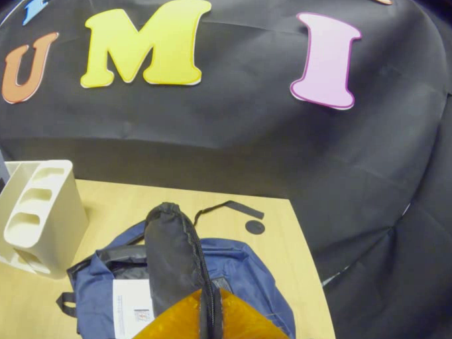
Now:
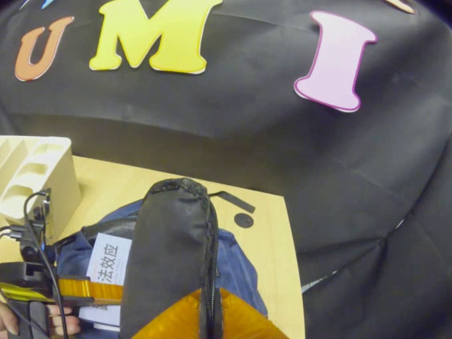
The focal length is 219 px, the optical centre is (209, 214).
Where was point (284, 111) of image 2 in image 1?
[283, 115]
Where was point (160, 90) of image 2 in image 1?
[157, 104]
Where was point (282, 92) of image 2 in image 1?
[279, 96]
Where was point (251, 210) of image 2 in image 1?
[260, 216]
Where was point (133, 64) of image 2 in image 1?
[127, 79]
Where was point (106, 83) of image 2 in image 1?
[100, 101]
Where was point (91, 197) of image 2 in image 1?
[98, 220]
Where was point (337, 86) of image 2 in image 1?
[330, 86]
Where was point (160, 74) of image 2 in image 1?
[155, 88]
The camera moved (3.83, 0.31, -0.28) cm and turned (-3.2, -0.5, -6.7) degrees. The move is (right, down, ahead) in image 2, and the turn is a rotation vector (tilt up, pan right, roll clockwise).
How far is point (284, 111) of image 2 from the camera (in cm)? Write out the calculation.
In image 1: (283, 115)
Lens distortion: too large to triangulate
Estimated depth ≈ 46.8 cm
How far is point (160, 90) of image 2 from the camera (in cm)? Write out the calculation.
In image 1: (157, 104)
Lens distortion: too large to triangulate
Estimated depth ≈ 48.4 cm
